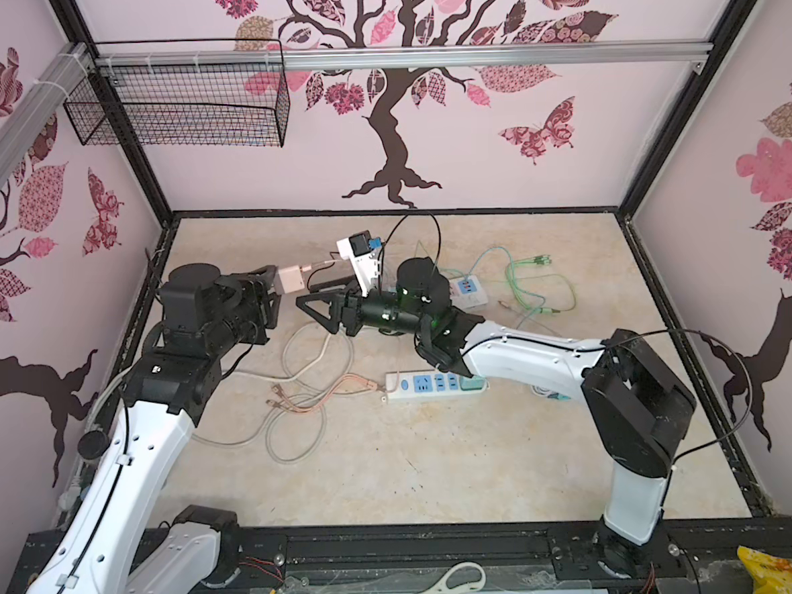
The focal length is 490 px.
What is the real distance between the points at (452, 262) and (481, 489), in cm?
49.6
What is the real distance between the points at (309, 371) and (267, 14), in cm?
67.8
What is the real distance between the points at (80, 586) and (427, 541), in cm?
54.2
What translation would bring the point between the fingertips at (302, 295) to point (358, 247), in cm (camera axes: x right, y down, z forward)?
8.9, -7.4, -5.0
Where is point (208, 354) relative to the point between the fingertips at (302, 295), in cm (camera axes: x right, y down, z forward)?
-7.5, 5.1, -20.7
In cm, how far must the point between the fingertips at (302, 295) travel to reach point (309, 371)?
25.6
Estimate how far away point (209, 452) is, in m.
0.867
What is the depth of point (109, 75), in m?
0.933
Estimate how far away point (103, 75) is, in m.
0.934
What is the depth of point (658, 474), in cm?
49.0
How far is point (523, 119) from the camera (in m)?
1.094
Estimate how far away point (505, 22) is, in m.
0.925
